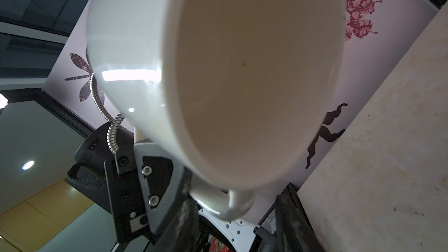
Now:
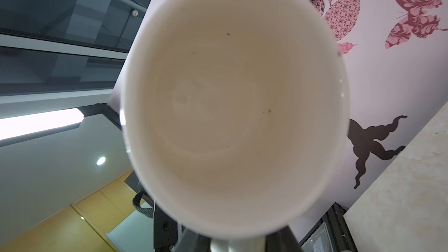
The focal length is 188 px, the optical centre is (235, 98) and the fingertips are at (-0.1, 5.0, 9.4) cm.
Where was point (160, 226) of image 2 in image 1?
[118, 194]
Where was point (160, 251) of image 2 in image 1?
[121, 220]
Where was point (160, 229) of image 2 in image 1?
[119, 198]
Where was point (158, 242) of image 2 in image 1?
[118, 210]
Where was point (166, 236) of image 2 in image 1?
[126, 204]
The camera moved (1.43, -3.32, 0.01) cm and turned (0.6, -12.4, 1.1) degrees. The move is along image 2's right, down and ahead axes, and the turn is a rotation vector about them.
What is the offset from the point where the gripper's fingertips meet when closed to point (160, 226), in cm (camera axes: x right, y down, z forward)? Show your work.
In image 1: (118, 194)
Lens distortion: small
With the camera's turn undone = (118, 194) rotated by (-0.6, 12.4, -1.1) degrees = (170, 189)
Shift in y = 189 - 226 = -37 px
Pixels from centre = 189 - 98 = 91 px
Depth = (focal length * move down - pixels from centre * move ahead) / shift = (188 * (-3.32) - 91 * 0.01) / (-37) = (-624.16 - 0.91) / (-37) = -625.07 / (-37) = 16.9 cm
Right of the camera ≈ -6.8 cm
Down from the camera ≈ 10.8 cm
From the fingertips = (right, down, depth) - fingertips = (-6.8, 10.8, 16.9) - (-0.1, 5.0, 9.4) = (-6.7, 5.8, 7.5) cm
Would closing now pinch that exact spot? no
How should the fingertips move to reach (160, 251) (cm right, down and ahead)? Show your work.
In image 1: (121, 220)
Lens distortion: small
With the camera's turn undone = (121, 220) rotated by (-0.6, 12.4, -1.1) degrees = (172, 213)
Shift in y = 213 - 251 = -38 px
Pixels from centre = 213 - 98 = 115 px
Depth = (focal length * move down - pixels from centre * move ahead) / shift = (188 * (-3.32) - 115 * 0.01) / (-38) = (-624.16 - 1.15) / (-38) = -625.31 / (-38) = 16.5 cm
Right of the camera ≈ -6.5 cm
Down from the camera ≈ 12.7 cm
From the fingertips = (right, down, depth) - fingertips = (-6.5, 12.7, 16.5) - (-0.1, 5.0, 9.4) = (-6.4, 7.7, 7.1) cm
Would closing now pinch that exact spot? no
